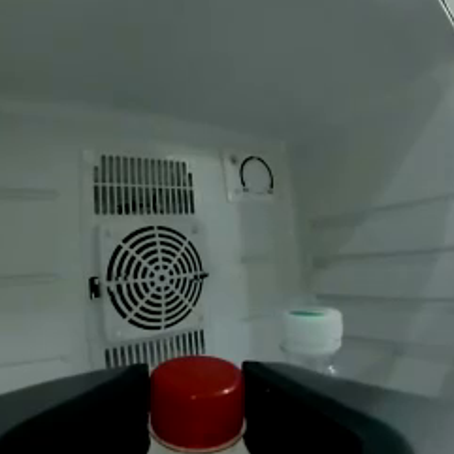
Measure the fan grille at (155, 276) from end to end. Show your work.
Physical size ≈ 8.0 cm
Edges: (138, 327), (171, 229)
Apparent size = sqrt((171 - 138)^2 + (327 - 229)^2) = 103 px
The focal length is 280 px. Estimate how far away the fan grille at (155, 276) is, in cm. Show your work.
Depth = focal length * physical size / apparent size = 280 * 8.0 / 103 = 21.7 cm
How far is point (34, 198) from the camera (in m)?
0.184
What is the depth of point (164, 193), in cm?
23.7
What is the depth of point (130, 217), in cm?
21.9
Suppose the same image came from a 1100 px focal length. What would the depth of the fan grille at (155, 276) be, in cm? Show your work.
Depth = focal length * physical size / apparent size = 1100 * 8.0 / 103 = 85.4 cm
